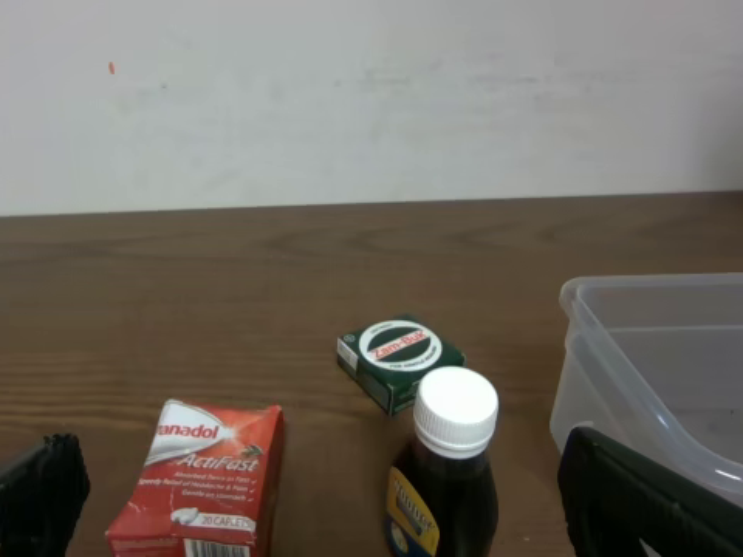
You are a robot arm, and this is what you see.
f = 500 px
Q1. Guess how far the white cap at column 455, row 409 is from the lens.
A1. About 18.1 cm

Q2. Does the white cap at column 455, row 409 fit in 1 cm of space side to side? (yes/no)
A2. No

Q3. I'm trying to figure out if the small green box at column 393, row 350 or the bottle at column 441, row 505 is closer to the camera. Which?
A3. The bottle

